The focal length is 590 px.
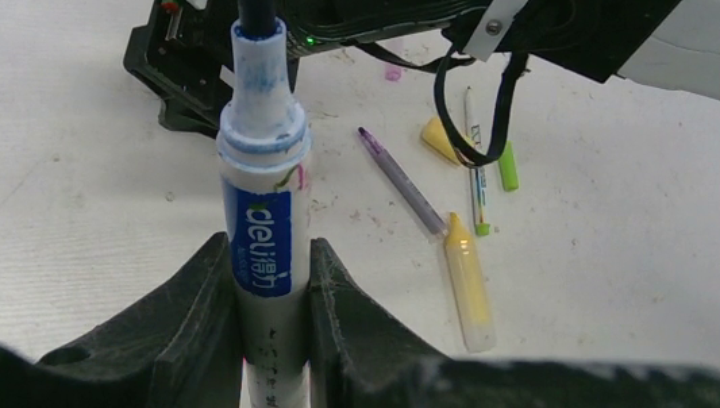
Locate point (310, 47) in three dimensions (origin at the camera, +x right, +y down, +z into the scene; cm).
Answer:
(-2.5, -7.6, 28.0)

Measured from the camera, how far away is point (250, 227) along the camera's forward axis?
92mm

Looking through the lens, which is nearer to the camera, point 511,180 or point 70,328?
point 70,328

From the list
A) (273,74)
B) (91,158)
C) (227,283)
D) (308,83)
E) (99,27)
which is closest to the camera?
(273,74)

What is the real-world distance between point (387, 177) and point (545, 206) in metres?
0.149

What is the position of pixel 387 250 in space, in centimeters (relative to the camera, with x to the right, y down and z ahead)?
(1.9, 3.4, 44.0)

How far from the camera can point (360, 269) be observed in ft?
1.399

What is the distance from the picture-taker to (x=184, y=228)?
0.381 m

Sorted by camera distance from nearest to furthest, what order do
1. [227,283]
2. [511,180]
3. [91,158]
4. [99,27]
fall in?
[227,283] → [91,158] → [99,27] → [511,180]

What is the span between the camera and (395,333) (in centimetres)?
8.6

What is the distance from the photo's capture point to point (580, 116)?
56.7 centimetres

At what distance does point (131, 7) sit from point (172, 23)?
0.577 feet

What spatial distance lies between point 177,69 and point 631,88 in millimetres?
492

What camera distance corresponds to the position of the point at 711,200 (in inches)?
23.88

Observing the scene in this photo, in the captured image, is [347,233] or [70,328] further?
[347,233]

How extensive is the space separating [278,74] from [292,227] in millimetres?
28

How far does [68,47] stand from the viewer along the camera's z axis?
15.03 inches

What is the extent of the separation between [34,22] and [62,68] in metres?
0.040

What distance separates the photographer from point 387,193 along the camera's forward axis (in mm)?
455

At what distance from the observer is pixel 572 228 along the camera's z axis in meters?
0.521

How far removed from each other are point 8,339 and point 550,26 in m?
0.323

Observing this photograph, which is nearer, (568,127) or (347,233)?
(347,233)

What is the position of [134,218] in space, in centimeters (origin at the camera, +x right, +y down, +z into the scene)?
(-14.8, 0.9, 36.9)
